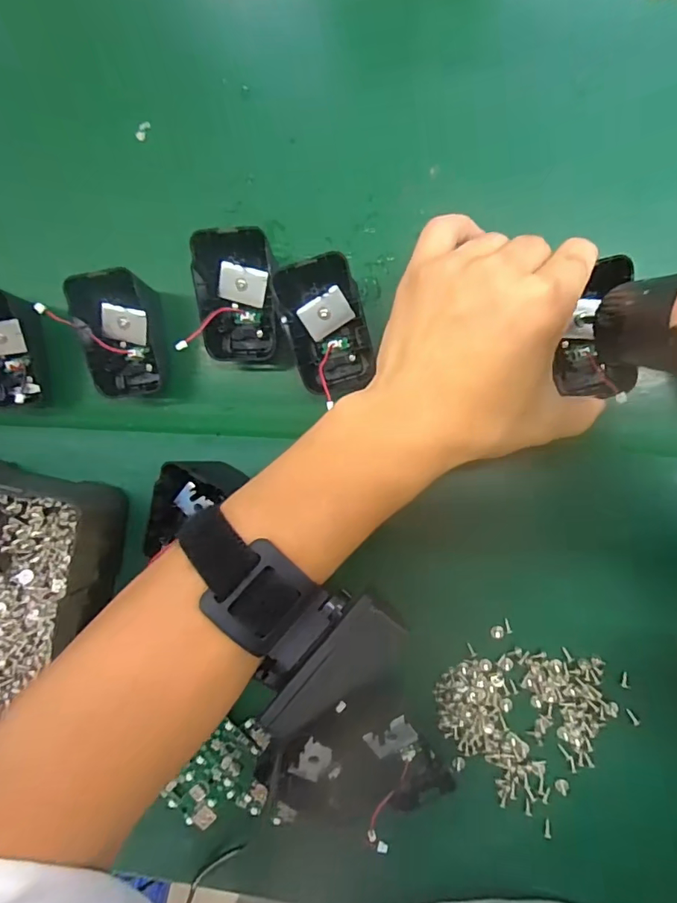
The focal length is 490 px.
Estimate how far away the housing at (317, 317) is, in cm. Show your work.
Edge pixels: (306, 259), (347, 394)
Actual size ≈ 7.8 cm
Size in the image = sqrt((347 - 306)^2 + (394 - 259)^2) = 141 px
Distance = focal length * actual size / size in the image = 490 * 7.8 / 141 = 27.1 cm
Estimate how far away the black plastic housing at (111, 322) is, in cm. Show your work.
Edge pixels: (116, 267), (116, 398)
Actual size ≈ 7.8 cm
Size in the image = 398 - 267 = 131 px
Distance = focal length * actual size / size in the image = 490 * 7.8 / 131 = 29.2 cm
